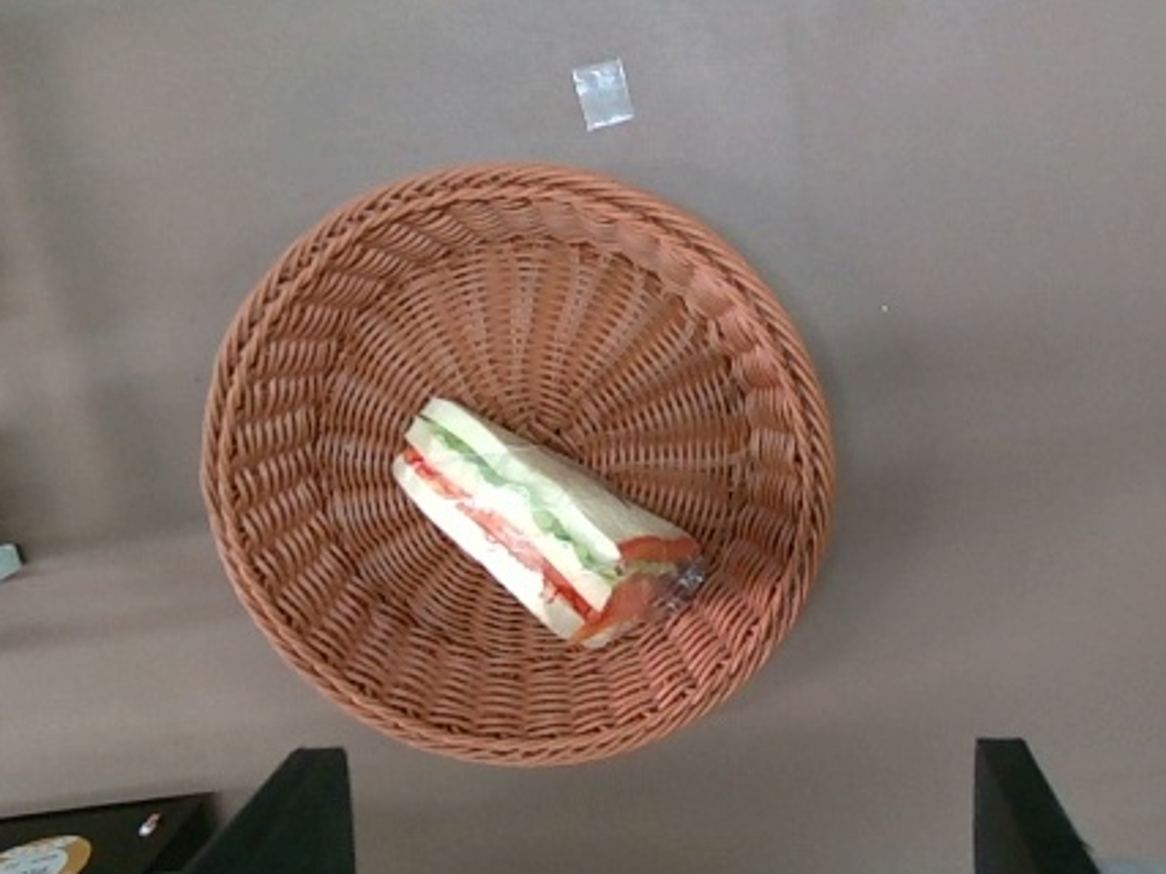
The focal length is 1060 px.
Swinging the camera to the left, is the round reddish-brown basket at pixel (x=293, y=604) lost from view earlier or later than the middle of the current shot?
later
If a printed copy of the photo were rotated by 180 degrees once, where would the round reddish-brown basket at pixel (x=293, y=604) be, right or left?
right
